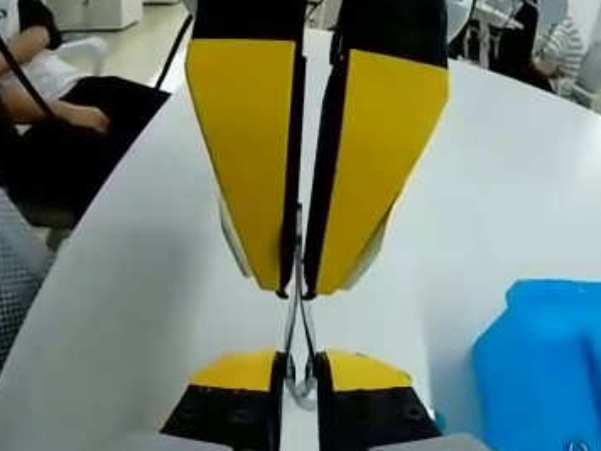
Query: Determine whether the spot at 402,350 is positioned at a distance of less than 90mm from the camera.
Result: No
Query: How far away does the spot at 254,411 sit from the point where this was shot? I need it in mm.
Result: 75mm
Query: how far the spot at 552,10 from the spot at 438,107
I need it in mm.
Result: 2208mm
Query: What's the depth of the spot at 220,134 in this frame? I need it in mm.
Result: 60mm
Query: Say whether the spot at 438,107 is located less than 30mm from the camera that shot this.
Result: No
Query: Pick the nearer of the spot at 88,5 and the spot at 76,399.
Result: The spot at 76,399
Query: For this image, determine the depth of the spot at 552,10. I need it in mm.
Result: 1343mm
